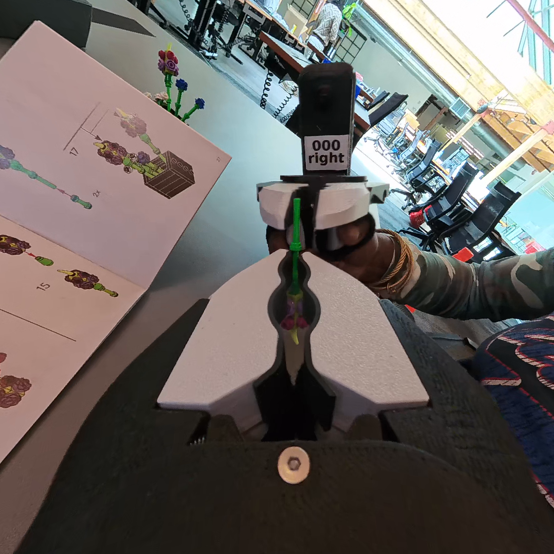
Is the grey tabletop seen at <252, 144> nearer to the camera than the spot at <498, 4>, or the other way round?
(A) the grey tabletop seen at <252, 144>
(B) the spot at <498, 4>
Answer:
A
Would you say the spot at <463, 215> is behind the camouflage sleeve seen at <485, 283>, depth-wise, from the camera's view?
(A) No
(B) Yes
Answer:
B
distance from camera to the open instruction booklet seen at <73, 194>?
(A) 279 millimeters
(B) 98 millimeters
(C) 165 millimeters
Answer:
C
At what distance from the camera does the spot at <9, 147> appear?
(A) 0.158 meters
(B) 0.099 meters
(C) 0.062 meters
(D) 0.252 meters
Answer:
A
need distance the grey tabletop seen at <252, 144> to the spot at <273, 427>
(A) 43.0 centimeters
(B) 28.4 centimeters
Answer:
A
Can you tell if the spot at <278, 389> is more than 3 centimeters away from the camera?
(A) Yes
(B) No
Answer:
A
